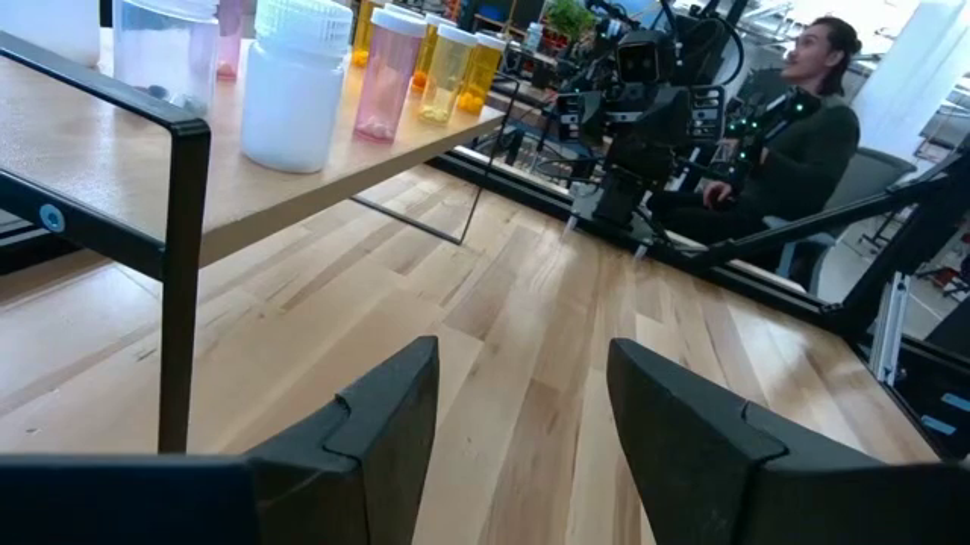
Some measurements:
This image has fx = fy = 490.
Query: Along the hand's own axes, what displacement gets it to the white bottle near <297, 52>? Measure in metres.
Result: left by 0.08m, up by 0.07m and forward by 0.09m
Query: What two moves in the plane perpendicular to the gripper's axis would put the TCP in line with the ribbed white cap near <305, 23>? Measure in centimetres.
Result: left by 7cm and up by 8cm
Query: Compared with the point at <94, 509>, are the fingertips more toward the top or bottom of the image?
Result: top
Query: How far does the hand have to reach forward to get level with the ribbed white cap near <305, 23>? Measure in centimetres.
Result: 9cm
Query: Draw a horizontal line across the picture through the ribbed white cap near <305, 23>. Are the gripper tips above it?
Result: no
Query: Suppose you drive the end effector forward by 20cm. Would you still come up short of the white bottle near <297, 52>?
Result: no
